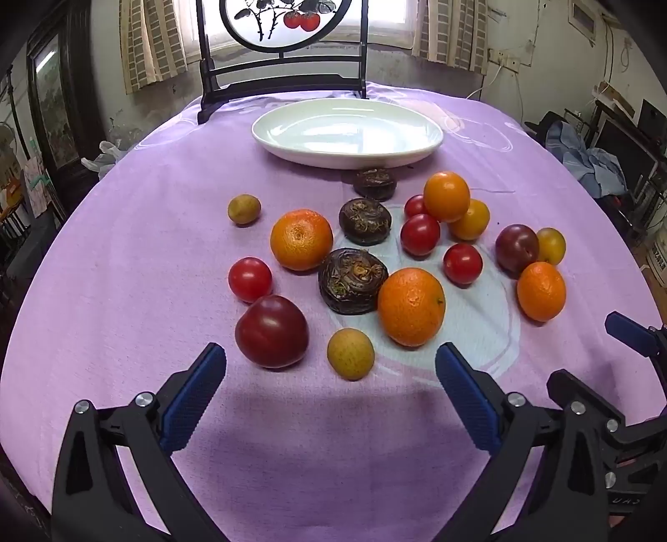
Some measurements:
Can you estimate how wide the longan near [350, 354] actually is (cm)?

2.8 centimeters

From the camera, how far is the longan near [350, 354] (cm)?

12.5 centimeters

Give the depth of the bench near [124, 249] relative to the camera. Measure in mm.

195 millimeters

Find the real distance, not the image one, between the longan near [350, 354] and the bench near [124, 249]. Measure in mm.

236 millimeters

